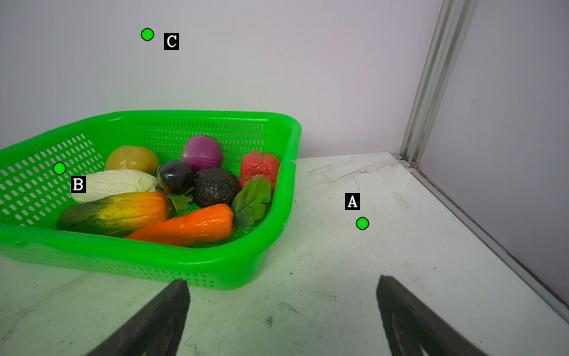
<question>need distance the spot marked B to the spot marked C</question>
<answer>227 mm.</answer>
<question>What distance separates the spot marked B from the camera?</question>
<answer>285 mm.</answer>
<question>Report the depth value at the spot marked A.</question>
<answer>273 mm.</answer>
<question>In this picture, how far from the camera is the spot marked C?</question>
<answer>300 mm.</answer>
